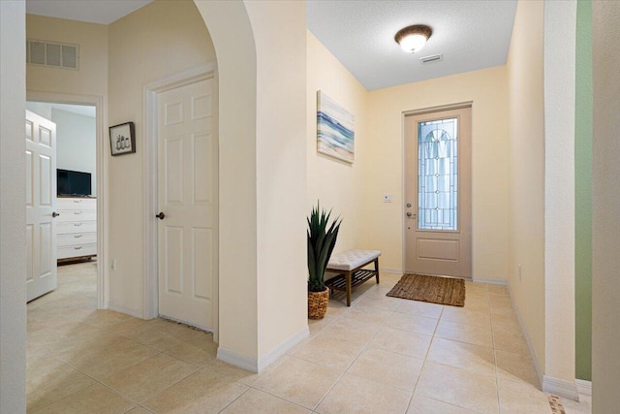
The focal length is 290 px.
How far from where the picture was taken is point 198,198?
232cm

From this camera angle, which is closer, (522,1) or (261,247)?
(261,247)

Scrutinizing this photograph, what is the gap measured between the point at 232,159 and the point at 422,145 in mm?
3185

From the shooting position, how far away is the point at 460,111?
155 inches

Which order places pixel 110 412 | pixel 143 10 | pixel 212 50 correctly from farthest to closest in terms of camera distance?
pixel 143 10 → pixel 212 50 → pixel 110 412

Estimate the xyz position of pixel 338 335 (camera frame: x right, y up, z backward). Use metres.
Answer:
(0.21, -0.95, -2.18)

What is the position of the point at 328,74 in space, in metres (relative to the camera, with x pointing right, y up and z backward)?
(0.22, 1.52, -3.38)

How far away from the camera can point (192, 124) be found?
234cm

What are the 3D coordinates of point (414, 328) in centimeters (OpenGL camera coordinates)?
(82, -96, -232)

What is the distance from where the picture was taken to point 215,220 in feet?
6.77

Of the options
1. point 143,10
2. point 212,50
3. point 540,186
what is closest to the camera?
point 540,186

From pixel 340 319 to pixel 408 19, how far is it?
281cm

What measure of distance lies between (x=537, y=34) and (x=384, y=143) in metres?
2.64

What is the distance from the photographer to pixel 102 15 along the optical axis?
2.66 meters

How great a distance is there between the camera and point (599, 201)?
825 mm

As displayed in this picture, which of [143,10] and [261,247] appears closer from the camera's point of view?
[261,247]

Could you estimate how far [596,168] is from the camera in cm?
84

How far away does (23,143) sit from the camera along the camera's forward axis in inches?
33.3

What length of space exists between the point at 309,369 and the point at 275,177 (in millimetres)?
1170

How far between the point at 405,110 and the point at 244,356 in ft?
12.3

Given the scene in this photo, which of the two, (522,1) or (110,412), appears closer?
(110,412)

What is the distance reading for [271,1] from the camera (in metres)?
1.86

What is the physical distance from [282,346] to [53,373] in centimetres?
131
